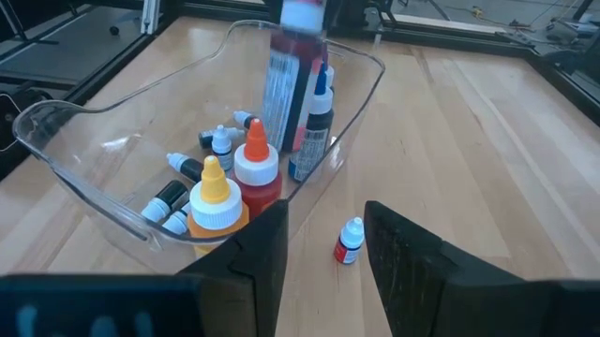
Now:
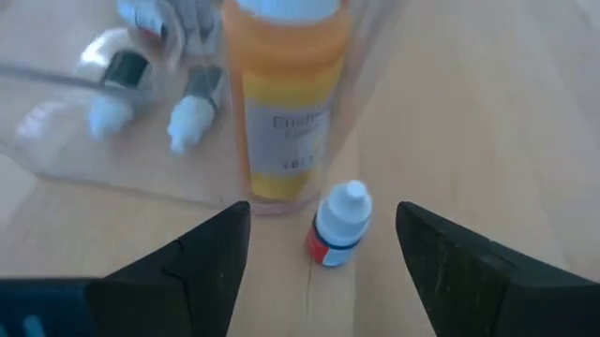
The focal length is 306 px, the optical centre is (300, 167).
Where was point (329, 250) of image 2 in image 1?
[347, 251]
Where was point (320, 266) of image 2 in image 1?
[342, 264]
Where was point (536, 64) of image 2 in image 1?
[451, 150]
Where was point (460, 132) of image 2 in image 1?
[409, 192]
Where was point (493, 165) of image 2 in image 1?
[427, 209]
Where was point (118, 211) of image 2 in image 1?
hidden
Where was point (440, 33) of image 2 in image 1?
[394, 133]
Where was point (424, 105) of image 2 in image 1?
[387, 178]
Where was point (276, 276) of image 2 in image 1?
[321, 269]
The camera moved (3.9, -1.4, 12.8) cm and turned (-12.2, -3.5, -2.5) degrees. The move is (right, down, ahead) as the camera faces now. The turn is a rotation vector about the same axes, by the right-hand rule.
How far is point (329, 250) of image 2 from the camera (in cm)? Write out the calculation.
Same point in image 1: (347, 251)
Lens distortion: small
Corrected for the turn = (347, 251) rotated by (12.2, 3.5, 2.5) degrees = (362, 187)
Shift in y = 187 - 250 = -63 px
Pixels from centre = 187 - 167 = 20 px
Depth = (focal length * move down - pixels from centre * move ahead) / shift = (306 * (-1.4) - 20 * 12.8) / (-63) = (-428.4 - 256) / (-63) = -684.4 / (-63) = 10.9 cm
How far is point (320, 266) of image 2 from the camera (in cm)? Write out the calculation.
Same point in image 1: (342, 264)
Lens distortion: small
Corrected for the turn = (342, 264) rotated by (12.2, 3.5, 2.5) degrees = (356, 198)
Shift in y = 198 - 266 = -68 px
Pixels from centre = 198 - 167 = 31 px
Depth = (focal length * move down - pixels from centre * move ahead) / shift = (306 * (-1.4) - 31 * 12.8) / (-68) = (-428.4 - 396.8) / (-68) = -825.2 / (-68) = 12.1 cm
